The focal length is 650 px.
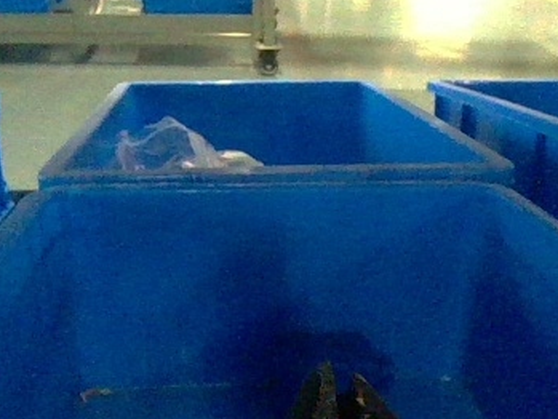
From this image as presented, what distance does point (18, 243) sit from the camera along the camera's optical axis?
0.359m

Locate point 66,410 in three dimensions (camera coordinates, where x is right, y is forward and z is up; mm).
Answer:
(-146, 431, -138)

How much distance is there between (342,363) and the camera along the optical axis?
1.600 ft

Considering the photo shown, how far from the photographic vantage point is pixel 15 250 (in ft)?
1.157

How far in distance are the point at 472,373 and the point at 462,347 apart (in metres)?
0.020

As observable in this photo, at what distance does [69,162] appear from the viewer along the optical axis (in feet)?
1.632

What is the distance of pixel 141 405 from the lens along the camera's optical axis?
0.462m

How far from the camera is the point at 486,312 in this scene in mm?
443

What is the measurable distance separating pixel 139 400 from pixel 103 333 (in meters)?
0.057

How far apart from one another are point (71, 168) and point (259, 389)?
223mm

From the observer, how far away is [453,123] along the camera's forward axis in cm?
86.6

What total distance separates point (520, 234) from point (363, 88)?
530 millimetres

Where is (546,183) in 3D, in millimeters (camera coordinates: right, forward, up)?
(260, 630, 25)

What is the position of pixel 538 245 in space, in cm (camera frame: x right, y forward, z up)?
(15.4, 38.2, -2.2)

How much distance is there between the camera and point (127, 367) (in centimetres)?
47.3

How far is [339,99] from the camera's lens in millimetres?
911
